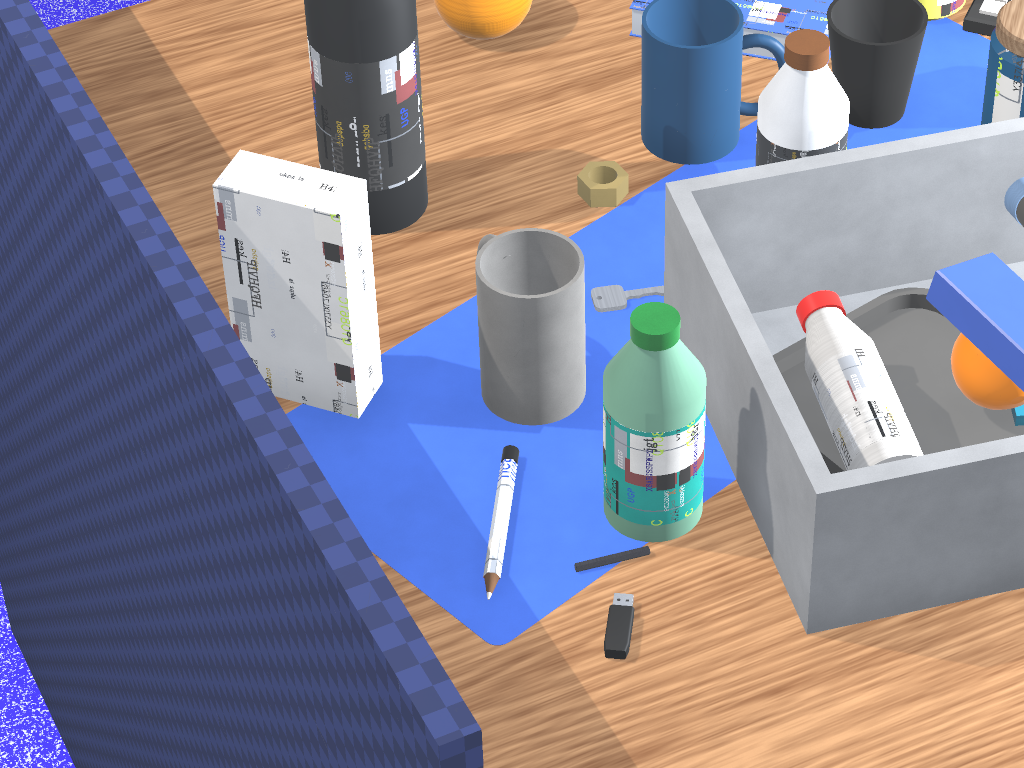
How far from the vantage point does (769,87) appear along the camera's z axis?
1.817 meters

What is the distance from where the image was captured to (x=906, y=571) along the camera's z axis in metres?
1.609

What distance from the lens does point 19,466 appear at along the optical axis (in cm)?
209.3

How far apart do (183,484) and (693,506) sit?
14.03 inches

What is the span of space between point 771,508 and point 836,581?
0.242 feet

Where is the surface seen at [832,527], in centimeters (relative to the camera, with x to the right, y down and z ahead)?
(18.7, 8.4, 156.6)

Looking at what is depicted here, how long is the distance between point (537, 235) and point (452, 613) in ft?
0.859

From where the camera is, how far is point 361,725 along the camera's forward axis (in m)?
1.260

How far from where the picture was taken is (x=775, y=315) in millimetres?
1836

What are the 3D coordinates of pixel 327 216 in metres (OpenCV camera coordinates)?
(-0.114, -0.104, 1.663)

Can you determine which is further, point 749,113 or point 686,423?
point 749,113

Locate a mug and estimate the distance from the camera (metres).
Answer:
(695, 78), 1.913 metres

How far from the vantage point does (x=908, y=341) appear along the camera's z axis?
180.8 cm

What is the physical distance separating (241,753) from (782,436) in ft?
1.218

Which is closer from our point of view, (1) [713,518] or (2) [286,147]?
(1) [713,518]

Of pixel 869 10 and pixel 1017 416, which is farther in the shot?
pixel 869 10

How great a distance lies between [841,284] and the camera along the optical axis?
1.841 m

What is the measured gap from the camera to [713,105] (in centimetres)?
193.3
